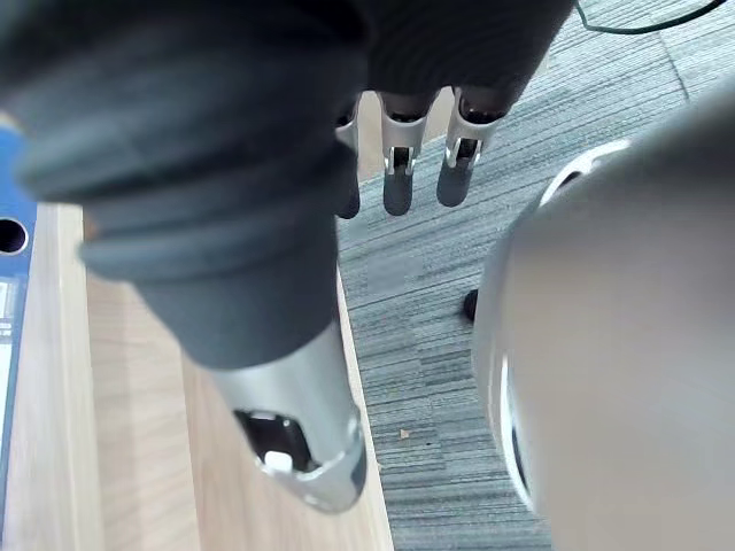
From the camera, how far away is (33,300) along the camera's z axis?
0.263 m

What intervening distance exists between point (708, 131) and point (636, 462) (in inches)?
2.48

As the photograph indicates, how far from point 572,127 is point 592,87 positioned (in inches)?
2.61

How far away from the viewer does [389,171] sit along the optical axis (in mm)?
168

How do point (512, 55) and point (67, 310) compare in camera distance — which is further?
point (67, 310)

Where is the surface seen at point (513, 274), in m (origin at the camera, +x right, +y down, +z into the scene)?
(0.043, -0.004, 0.095)

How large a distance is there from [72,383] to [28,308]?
0.078 meters

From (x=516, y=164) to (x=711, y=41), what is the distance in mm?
306

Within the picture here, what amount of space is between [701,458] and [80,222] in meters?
0.349

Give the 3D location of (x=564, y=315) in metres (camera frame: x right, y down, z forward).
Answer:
(0.047, 0.006, 0.078)

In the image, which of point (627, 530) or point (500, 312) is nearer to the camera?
point (627, 530)

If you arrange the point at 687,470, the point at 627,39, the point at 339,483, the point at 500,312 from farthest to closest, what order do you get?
the point at 627,39, the point at 500,312, the point at 339,483, the point at 687,470

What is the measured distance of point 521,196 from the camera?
56.0 cm

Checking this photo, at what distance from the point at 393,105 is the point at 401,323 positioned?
51.3 cm

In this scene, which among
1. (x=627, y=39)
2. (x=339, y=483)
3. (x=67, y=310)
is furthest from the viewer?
(x=627, y=39)

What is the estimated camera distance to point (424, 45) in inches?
2.48

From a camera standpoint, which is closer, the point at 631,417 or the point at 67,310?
the point at 631,417

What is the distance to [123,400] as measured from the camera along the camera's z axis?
0.603m

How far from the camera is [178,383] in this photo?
2.312ft

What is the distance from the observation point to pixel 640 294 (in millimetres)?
65

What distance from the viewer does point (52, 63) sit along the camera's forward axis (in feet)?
0.118

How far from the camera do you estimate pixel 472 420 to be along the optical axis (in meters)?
0.560

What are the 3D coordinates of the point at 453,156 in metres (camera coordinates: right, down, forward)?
(0.045, -0.061, 0.161)
